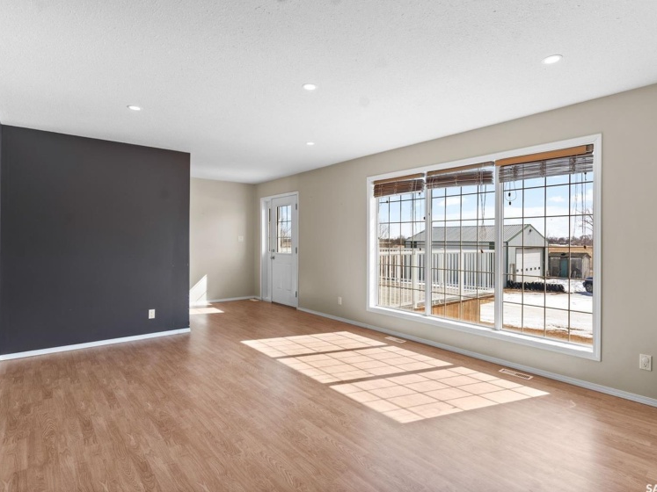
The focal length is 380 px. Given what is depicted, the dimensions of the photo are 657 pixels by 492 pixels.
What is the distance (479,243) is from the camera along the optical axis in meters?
4.33

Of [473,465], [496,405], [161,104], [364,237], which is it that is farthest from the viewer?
[364,237]

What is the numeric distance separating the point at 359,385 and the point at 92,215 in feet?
12.6

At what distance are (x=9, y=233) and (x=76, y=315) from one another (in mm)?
1156

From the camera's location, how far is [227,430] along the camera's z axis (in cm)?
265

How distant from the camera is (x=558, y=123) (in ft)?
11.4

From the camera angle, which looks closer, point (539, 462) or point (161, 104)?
point (539, 462)

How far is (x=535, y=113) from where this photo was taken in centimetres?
365

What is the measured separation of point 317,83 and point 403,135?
5.77 feet

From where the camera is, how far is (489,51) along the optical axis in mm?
2479

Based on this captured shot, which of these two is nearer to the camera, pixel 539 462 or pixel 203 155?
pixel 539 462

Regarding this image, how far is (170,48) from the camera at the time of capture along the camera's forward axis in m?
2.55

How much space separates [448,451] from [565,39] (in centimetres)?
265

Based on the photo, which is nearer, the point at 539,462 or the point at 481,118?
the point at 539,462

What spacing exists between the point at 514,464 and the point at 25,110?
503 cm

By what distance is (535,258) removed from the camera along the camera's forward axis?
3.79 m

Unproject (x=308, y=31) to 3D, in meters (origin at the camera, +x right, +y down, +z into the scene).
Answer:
(-0.12, -1.30, 2.31)

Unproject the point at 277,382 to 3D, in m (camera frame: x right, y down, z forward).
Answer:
(-0.47, 1.26, 3.55)

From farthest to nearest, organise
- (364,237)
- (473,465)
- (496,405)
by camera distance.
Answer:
(364,237) > (496,405) > (473,465)

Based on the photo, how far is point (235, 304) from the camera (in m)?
7.83

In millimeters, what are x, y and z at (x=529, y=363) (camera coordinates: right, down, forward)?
(2006, 1168, 3710)

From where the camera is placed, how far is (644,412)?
9.16 feet

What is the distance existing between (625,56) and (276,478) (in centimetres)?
343
